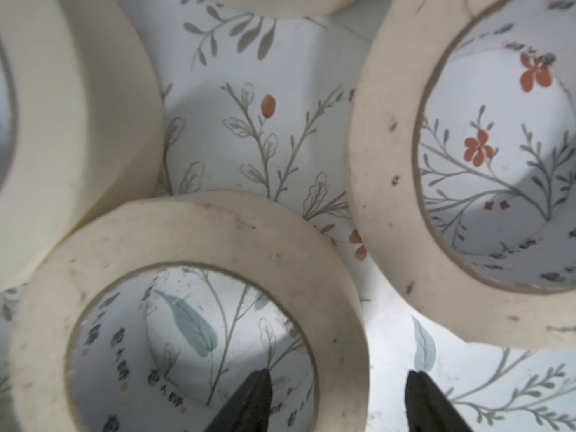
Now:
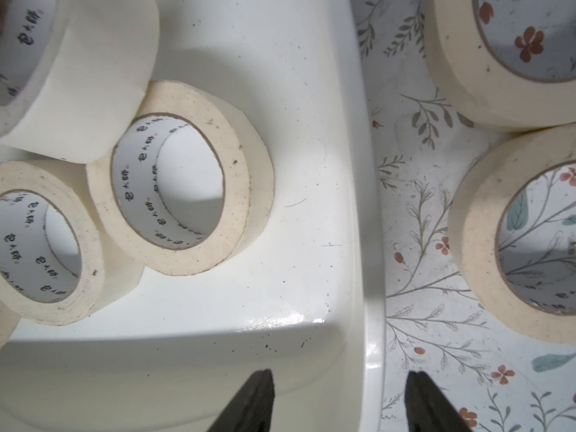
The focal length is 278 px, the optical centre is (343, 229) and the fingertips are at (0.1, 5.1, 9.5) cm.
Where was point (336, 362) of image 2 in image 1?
out of view
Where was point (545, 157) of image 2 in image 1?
[56, 318]
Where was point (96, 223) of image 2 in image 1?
out of view
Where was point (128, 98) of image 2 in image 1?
out of view
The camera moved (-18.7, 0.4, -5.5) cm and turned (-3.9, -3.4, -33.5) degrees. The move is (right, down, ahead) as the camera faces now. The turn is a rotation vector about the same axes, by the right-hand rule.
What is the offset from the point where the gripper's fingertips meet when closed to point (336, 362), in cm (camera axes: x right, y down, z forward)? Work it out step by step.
In image 1: out of view, so can't triangulate
Depth ≈ 20.4 cm
Right of the camera ≈ -0.5 cm
Down from the camera ≈ 9.1 cm
Offset = (right, down, depth) - fingertips = (-0.5, 9.1, 20.4) - (0.1, 5.1, 9.5) = (-0.6, 4.0, 10.9) cm
Between the fingers? no
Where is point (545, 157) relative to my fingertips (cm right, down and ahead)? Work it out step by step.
In image 1: (56, 318)
Lens distortion: small
With the camera's turn undone = (56, 318) rotated by (3.9, 3.4, 33.5) degrees = (91, 137)
Shift in x = 91 - 545 = -454 px
Pixels from centre = 91 - 343 = -252 px
Depth = (focal length * move right - pixels from centre * move ahead) / shift = (278 * (-18.7) - (-252) * (-5.5)) / (-454) = (-5198.6 - 1386) / (-454) = -6584.6 / (-454) = 14.5 cm
Right of the camera ≈ 10.6 cm
Down from the camera ≈ -3.5 cm
Offset = (right, down, depth) - fingertips = (10.6, -3.5, 14.5) - (0.1, 5.1, 9.5) = (10.5, -8.6, 5.0) cm
Between the fingers? no
